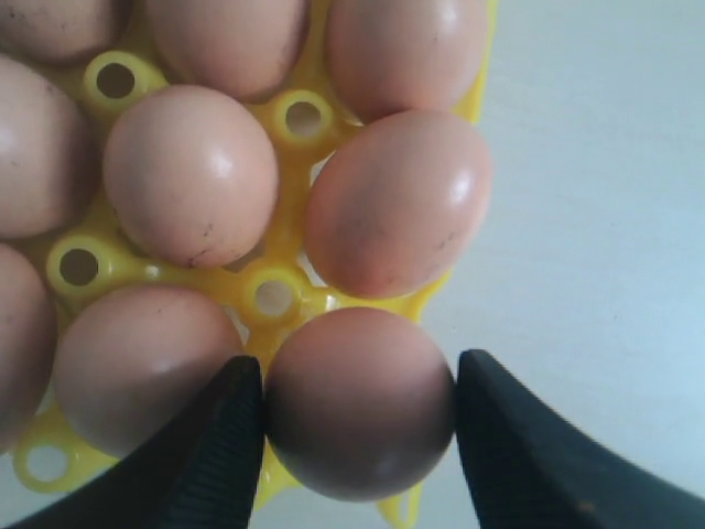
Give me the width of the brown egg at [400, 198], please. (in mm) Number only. 40
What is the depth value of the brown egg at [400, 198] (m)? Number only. 0.124
